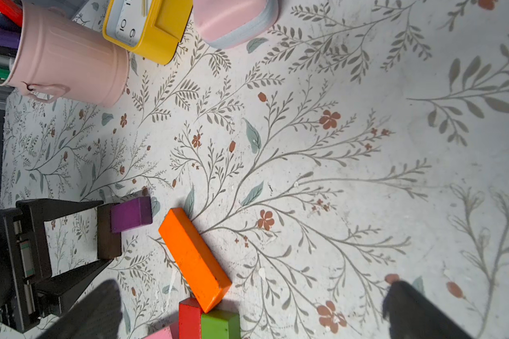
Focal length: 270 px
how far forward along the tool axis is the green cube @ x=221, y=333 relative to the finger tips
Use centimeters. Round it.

Estimated 7 cm.

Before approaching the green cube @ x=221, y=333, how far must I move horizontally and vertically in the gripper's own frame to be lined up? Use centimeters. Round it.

The alignment correction needed for the green cube @ x=221, y=333 in the gripper's frame is 3 cm left and 14 cm down.

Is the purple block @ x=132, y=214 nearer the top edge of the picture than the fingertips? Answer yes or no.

Yes.

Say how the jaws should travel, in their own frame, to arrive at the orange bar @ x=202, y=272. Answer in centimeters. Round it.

Shift 5 cm left, 11 cm down and 10 cm forward.

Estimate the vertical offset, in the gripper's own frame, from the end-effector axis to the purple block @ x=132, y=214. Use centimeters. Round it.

You'd move 12 cm down.

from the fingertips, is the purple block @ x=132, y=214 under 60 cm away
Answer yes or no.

Yes.

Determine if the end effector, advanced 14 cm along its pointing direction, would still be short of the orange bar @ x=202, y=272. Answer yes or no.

No.

